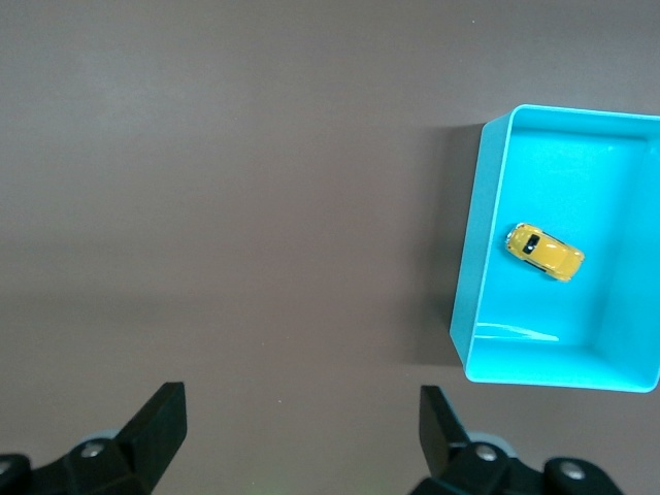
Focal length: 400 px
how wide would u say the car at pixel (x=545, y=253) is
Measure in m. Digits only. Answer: 0.044
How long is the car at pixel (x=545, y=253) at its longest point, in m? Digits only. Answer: 0.100
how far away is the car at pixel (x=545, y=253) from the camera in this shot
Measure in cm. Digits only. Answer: 51.3
